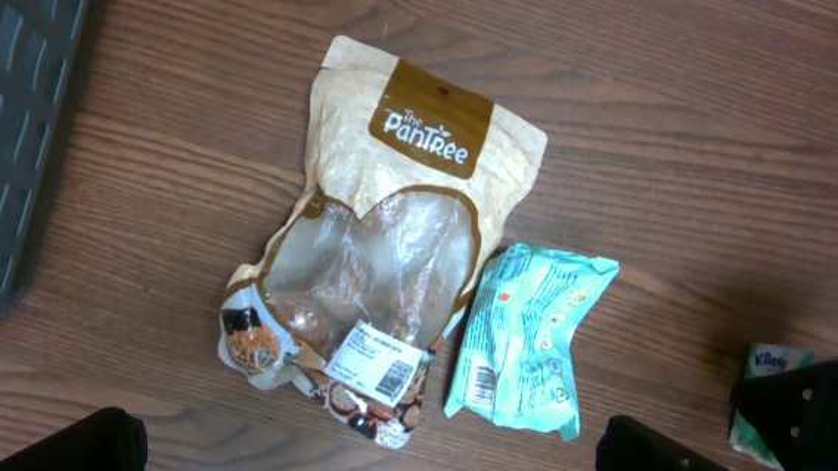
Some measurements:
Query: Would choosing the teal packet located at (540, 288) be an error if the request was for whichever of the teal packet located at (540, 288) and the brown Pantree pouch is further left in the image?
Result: yes
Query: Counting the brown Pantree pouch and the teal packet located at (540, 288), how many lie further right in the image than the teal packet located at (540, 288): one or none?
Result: none
